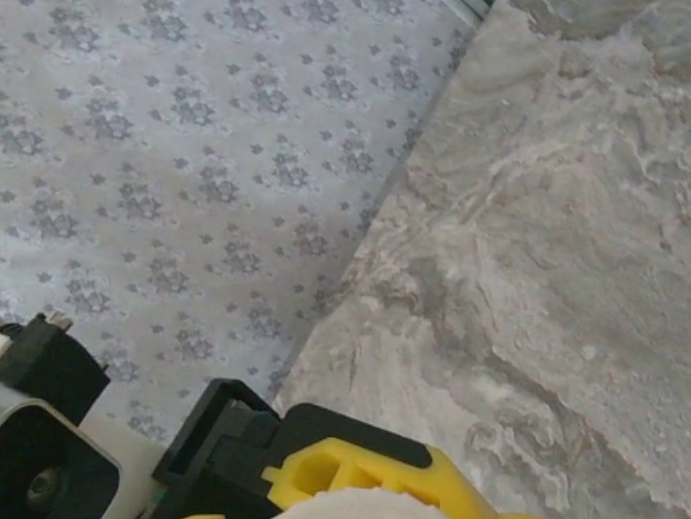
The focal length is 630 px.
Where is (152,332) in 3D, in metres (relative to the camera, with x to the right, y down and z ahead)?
(-0.219, 0.083, 0.705)

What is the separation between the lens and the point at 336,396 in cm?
61.5

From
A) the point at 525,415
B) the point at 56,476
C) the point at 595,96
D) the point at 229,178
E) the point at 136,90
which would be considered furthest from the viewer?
the point at 229,178

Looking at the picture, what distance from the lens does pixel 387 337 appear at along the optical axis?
23.37 inches

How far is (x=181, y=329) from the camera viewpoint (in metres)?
0.719

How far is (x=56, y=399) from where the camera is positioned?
127 mm

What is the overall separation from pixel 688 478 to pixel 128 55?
610 millimetres

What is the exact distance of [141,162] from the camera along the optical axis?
2.201 feet

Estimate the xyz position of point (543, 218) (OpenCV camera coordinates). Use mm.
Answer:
(158, -32, 501)

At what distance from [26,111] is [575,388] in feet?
1.829

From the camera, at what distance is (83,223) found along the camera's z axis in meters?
0.657

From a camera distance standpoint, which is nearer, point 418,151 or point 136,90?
point 136,90

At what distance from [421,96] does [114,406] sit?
0.522 m

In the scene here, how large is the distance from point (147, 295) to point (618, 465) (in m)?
0.519

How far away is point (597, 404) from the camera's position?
379 mm

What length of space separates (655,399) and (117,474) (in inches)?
12.52

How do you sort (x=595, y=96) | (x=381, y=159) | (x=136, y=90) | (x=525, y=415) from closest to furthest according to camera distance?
(x=525, y=415)
(x=595, y=96)
(x=136, y=90)
(x=381, y=159)

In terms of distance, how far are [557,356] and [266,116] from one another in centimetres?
44.1

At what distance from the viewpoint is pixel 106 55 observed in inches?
25.21

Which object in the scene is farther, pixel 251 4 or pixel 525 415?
pixel 251 4

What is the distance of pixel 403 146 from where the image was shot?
2.613 ft

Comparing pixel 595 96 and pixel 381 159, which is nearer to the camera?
pixel 595 96

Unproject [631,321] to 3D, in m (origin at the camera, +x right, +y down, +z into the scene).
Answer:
(0.180, 0.039, 0.390)
